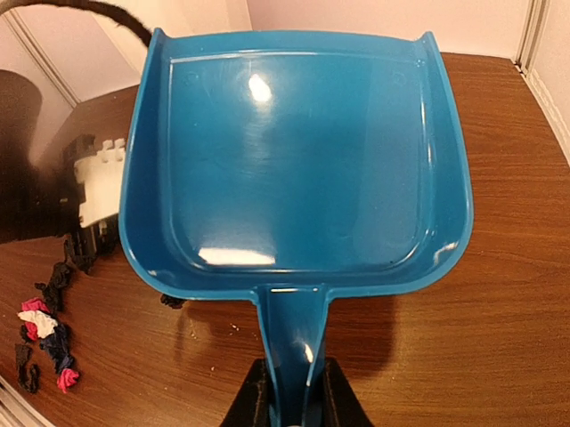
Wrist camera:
The 3D distance between the blue dustpan located at x=298, y=160 and the spot at pixel x=77, y=210 comes to 0.194 meters.
The 3D distance between the spot at pixel x=190, y=224 and the spot at pixel x=72, y=338 comes to 0.370 meters.
The 3D distance between the spot at pixel x=197, y=131 and the spot at pixel x=233, y=217 comes to 0.038 meters.
